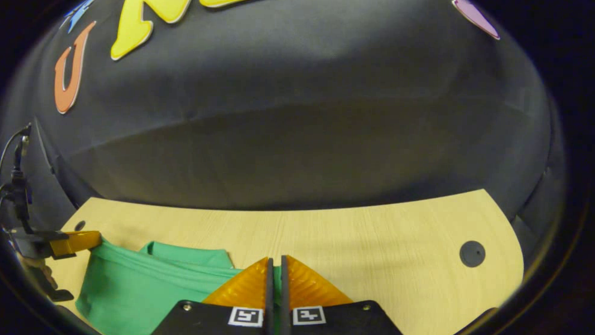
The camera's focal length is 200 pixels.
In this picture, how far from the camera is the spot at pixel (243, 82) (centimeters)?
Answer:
Roughly 19.1 cm.
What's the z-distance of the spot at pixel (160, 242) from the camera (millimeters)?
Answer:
Roughly 237 mm.
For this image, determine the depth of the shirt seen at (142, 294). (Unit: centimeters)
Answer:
Roughly 13.0 cm.
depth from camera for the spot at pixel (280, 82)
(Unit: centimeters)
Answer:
Roughly 19.0 cm.
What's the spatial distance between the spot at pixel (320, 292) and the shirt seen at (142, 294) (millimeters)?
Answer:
Roughly 243 mm.
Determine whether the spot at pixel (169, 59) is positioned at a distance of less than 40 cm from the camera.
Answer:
Yes.
